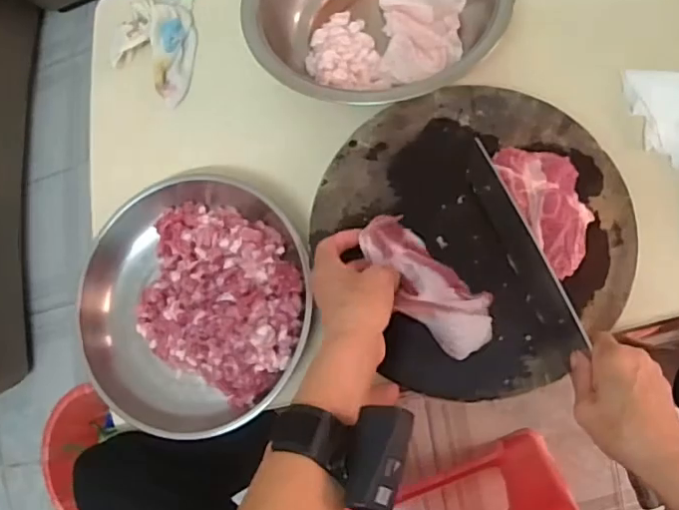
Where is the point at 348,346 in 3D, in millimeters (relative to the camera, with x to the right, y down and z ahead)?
(6, 67, 445)

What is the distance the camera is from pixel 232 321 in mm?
592

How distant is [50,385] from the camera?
120.8cm

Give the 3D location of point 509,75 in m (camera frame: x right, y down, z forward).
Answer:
(0.194, -0.215, 0.683)

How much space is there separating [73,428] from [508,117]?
84.3 centimetres

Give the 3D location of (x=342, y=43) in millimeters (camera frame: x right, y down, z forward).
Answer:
(-2, -241, 674)

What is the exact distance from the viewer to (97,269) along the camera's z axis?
25.87 inches

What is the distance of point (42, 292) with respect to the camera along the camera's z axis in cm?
123.2

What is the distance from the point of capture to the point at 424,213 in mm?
588

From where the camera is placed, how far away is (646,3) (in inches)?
25.91

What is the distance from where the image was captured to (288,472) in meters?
0.37

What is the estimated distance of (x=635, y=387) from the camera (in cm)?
38.8

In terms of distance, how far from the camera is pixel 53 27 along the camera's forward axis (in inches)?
57.90

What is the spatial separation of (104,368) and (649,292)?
586 mm

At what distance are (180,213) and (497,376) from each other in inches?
14.54
